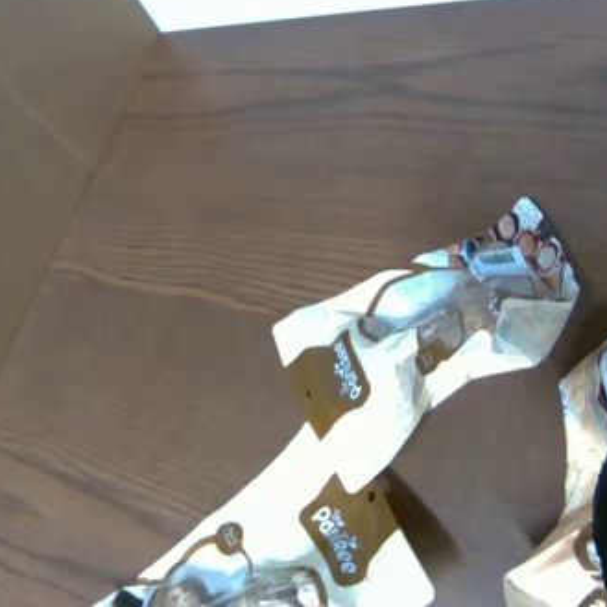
how much distance between gripper fingers and the beige snack packet at [449, 321]
Use centimetres. -> 34.5 centimeters
